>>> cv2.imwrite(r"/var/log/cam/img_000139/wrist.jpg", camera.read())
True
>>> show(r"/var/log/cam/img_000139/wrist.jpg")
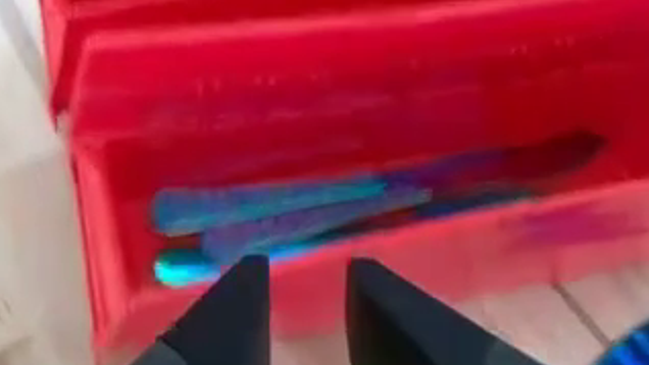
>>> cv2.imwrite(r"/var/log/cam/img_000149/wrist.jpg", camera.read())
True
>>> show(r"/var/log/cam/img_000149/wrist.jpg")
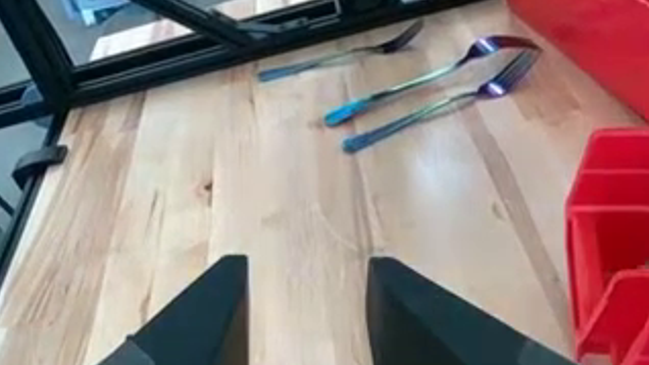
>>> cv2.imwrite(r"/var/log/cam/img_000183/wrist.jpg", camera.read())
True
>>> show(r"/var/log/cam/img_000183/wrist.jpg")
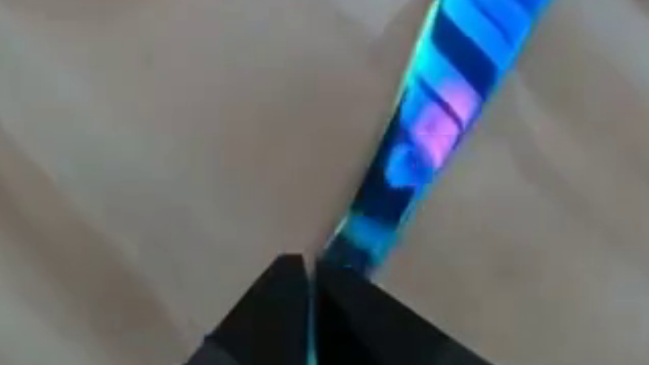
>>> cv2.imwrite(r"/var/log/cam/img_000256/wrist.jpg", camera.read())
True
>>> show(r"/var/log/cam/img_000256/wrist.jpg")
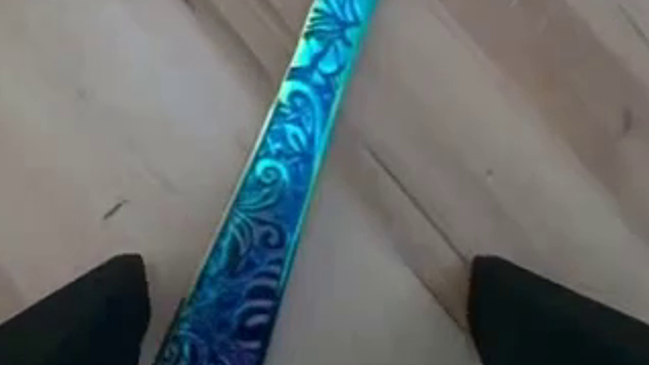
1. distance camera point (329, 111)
10.7 cm
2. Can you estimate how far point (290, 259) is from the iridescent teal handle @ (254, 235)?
0.7 cm
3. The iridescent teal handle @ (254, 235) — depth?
10.4 cm
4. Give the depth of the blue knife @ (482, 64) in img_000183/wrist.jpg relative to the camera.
13.9 cm
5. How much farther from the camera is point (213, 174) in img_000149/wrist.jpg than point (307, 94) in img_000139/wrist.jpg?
31.0 cm
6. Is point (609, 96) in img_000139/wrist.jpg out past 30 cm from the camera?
Yes
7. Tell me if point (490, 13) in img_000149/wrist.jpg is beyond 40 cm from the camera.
Yes
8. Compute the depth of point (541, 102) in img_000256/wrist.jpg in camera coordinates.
11.4 cm
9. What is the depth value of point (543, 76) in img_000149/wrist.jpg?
58.8 cm
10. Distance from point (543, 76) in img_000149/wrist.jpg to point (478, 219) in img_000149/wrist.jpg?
18.0 cm
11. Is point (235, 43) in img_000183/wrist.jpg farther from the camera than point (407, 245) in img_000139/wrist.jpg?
No
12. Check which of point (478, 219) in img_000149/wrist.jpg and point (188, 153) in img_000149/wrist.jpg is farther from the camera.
Point (188, 153) in img_000149/wrist.jpg
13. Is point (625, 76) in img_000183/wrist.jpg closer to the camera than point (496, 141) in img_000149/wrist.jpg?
Yes
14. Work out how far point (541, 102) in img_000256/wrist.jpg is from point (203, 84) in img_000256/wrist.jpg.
5.6 cm
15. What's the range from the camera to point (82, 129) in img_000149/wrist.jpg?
70.2 cm
